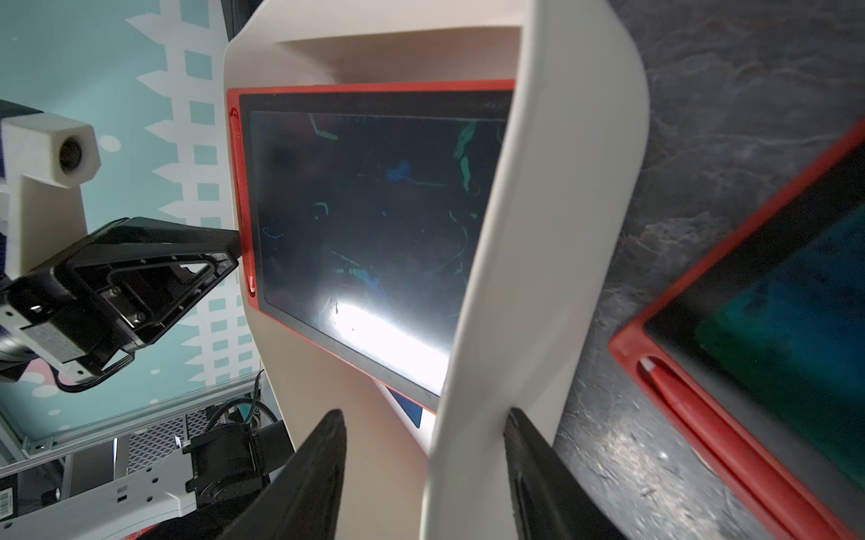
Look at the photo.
Carrying the stylus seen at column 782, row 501 to the tablet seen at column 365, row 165 means a horizontal move to the left in the frame.
Pushing the tablet to the stylus moves it, in depth from the camera, closer
